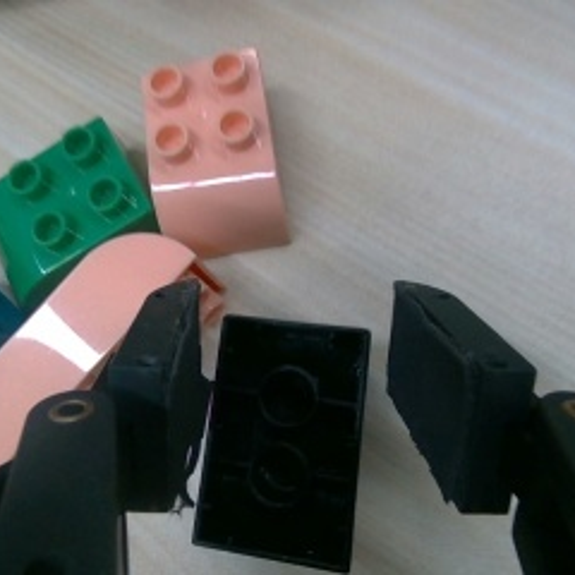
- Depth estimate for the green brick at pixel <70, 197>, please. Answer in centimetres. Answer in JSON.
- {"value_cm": 13.3}
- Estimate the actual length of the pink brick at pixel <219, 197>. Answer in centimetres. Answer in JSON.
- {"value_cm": 4.9}
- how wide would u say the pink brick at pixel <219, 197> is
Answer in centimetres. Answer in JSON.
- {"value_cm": 3.0}
